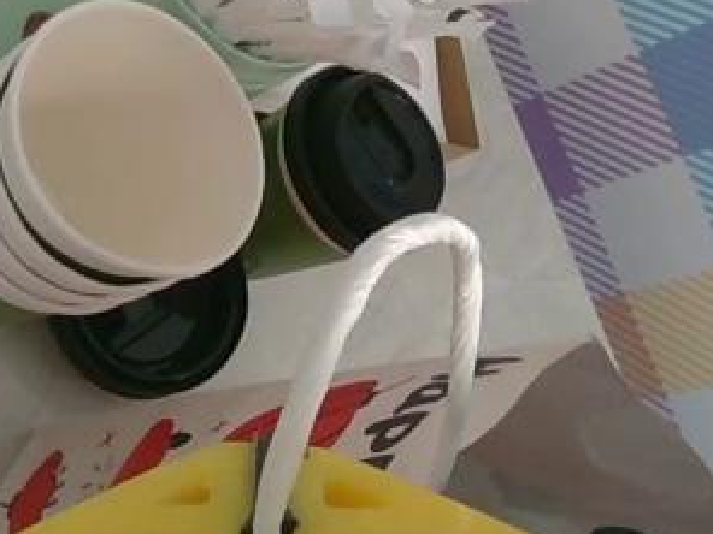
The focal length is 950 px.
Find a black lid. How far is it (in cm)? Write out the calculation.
Location: (157, 345)
Edges: (75, 367), (247, 312)
Size in pixels = √((247 - 75)² + (367 - 312)²) = 181 px
True size ≈ 8.2 cm
Distance from the camera = focal length × true size / size in pixels = 950 × 8.2 / 181 = 43.0 cm
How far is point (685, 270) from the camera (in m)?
0.74
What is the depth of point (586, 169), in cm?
77.8
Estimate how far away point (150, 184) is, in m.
0.29
